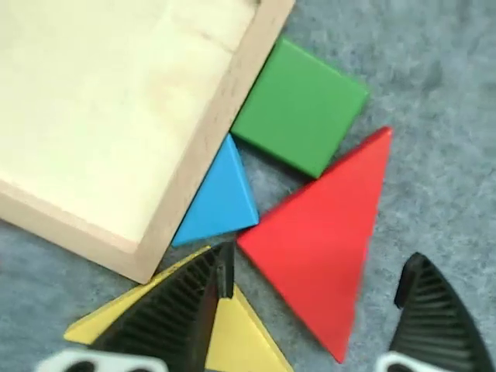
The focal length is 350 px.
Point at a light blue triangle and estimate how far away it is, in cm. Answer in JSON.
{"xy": [217, 201], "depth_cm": 12.6}
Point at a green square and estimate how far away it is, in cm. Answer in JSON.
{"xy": [301, 107], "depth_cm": 11.7}
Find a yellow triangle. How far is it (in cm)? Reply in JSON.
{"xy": [232, 333], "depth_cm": 13.6}
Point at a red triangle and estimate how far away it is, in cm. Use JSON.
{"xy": [325, 232], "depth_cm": 12.8}
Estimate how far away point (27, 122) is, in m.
0.121
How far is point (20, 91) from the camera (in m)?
0.120
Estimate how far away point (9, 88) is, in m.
0.120
